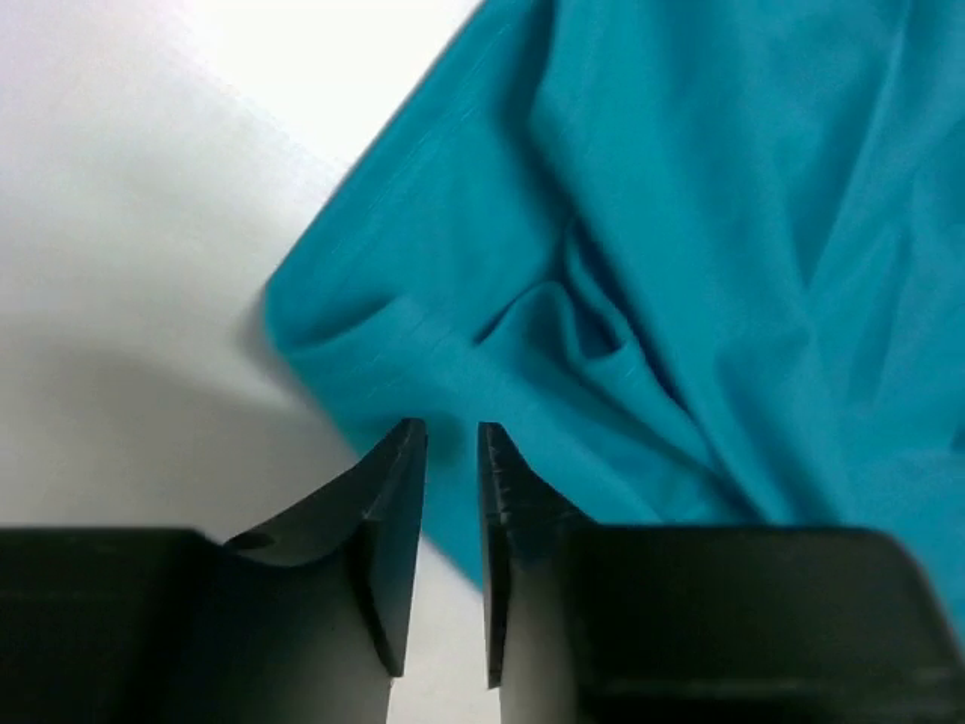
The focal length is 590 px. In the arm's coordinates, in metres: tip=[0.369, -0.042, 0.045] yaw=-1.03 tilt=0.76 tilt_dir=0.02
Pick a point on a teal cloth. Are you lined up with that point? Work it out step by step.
Teal cloth: pixel (652, 234)
Going straight down, the gripper lands at: (427, 416)
Offset right in the picture ≈ 0.068 m
Offset up in the picture ≈ 0.049 m
Picture right, in the arm's axes = (cos(yaw), sin(yaw)) = (cos(-1.03), sin(-1.03)) = (0.515, -0.857)
Picture up, in the arm's axes = (-sin(yaw), cos(yaw)) = (0.857, 0.515)
Move = offset right × picture right + offset up × picture up = 0.068 × (0.515, -0.857) + 0.049 × (0.857, 0.515) = (0.077, -0.033) m
Goal = tip + move = (0.369, -0.042) + (0.077, -0.033) = (0.446, -0.075) m
Distance to move = √(0.077² + (-0.033)²) = 0.084 m
Lined up (within 0.02 m)? 0.084 ≥ 0.02, so no
